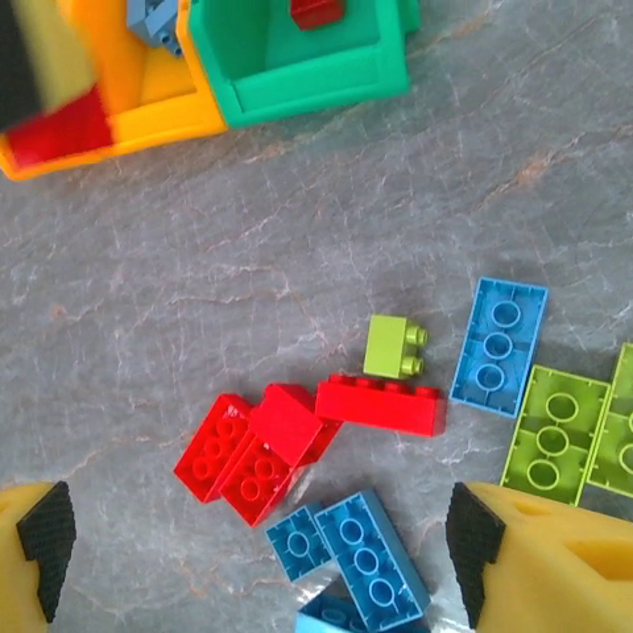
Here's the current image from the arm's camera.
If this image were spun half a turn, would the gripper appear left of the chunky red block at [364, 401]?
no
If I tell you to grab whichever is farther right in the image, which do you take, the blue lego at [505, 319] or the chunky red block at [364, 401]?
the blue lego
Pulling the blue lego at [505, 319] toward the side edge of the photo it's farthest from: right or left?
left
